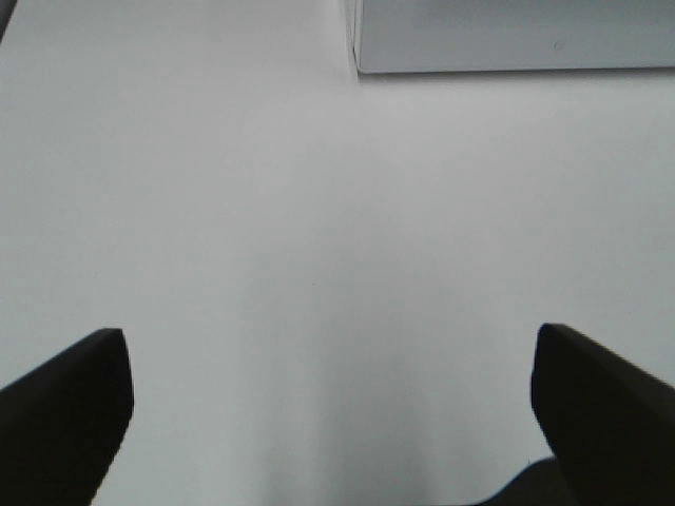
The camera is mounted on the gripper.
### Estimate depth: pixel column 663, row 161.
Approximately 43.6 cm.

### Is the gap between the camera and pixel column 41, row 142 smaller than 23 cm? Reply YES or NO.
NO

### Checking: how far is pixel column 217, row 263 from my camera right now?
Looks like 39.4 cm.

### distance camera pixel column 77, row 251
I'd estimate 40.1 cm.

